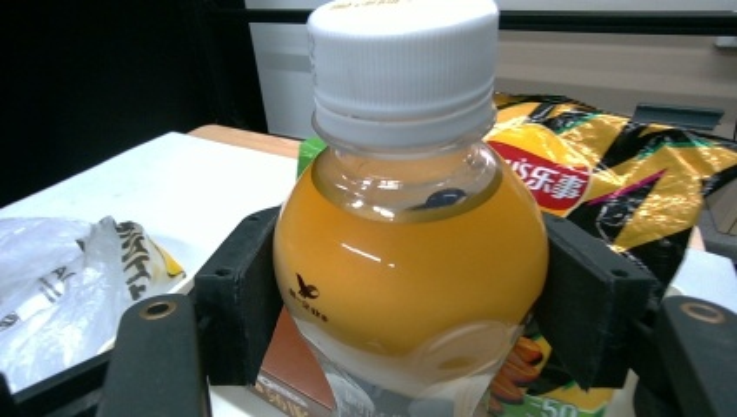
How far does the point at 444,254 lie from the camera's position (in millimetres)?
65

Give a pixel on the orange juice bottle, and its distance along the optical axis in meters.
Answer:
(409, 252), 0.065 meters

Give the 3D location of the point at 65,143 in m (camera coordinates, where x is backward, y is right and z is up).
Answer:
(-1.159, -0.936, 0.201)

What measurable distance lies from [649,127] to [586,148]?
27 mm

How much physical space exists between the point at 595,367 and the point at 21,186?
4.805 ft

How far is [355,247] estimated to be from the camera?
6.7 cm

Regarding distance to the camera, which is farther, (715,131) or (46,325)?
(715,131)

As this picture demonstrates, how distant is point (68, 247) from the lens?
37.8 cm

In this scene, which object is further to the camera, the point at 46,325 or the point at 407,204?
the point at 46,325

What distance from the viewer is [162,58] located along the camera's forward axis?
4.468 feet

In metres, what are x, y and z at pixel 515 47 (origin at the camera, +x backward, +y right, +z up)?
(-1.245, 0.489, 0.532)

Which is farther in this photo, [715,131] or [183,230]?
[715,131]

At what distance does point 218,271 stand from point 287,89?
1.682 meters

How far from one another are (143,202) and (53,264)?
13.7cm

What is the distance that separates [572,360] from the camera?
0.079m

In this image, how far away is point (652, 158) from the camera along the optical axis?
0.175 meters

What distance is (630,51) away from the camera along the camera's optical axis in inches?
43.74

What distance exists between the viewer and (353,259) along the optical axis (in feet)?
0.219
